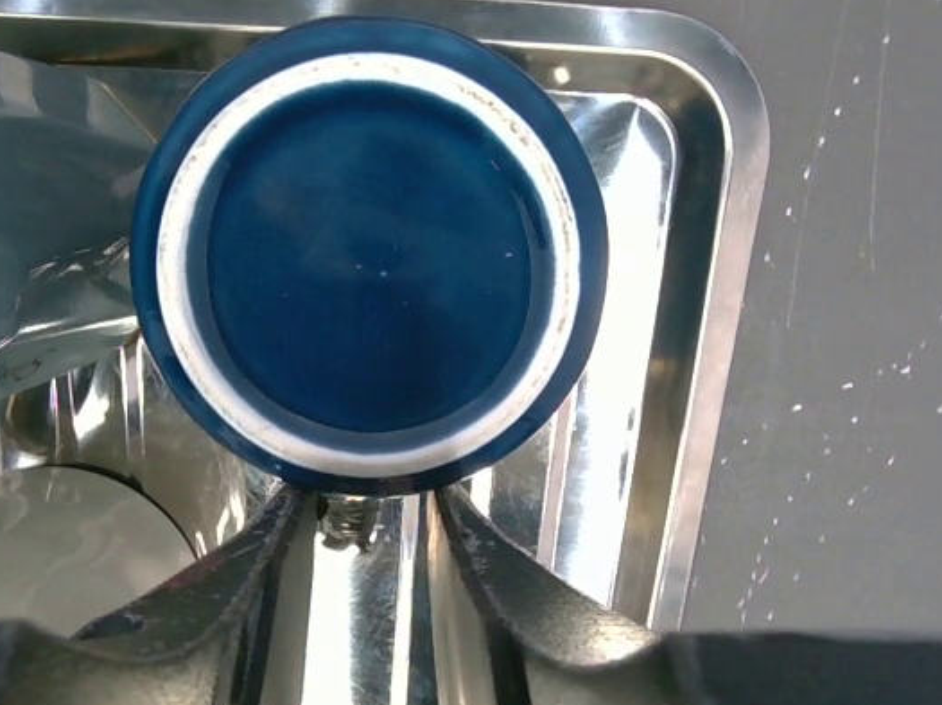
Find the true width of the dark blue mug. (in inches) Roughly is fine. roughly 3 in
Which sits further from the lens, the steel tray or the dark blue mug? the steel tray
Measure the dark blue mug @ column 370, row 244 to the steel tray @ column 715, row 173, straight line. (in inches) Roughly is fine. roughly 5 in
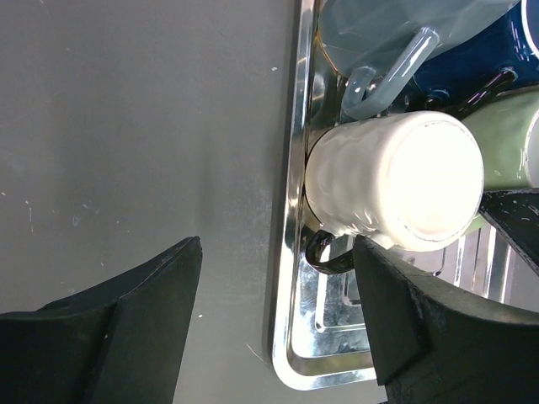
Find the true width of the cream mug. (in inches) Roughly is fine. roughly 3 in
